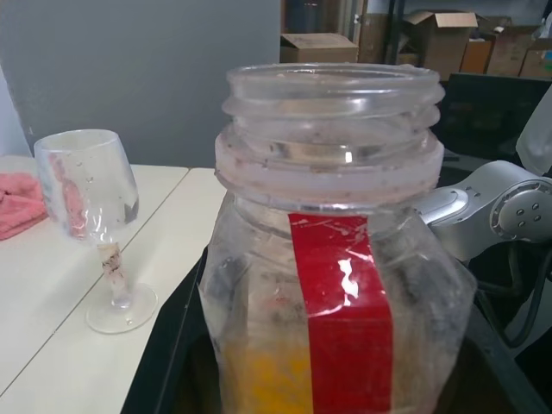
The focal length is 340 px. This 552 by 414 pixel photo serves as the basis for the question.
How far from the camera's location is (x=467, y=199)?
27.3 centimetres

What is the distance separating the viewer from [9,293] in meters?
0.347

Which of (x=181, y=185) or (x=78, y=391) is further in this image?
(x=181, y=185)

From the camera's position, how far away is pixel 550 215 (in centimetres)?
25.0

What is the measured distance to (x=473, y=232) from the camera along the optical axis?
26.4 cm

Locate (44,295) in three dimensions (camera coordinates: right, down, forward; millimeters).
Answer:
(-238, 90, 346)

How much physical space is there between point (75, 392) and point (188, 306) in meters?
0.269

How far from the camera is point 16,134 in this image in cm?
72.1

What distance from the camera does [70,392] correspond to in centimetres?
25.9

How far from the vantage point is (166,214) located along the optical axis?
49.3 centimetres

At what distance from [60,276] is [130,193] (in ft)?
0.615

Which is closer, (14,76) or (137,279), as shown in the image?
(137,279)

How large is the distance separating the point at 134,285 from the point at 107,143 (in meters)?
0.177

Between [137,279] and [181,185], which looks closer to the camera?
[137,279]

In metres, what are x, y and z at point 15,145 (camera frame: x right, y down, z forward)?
(-0.562, -0.137, 0.723)

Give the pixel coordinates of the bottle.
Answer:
(332,260)

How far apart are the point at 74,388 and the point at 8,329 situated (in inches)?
4.10

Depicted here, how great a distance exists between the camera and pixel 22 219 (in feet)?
1.474
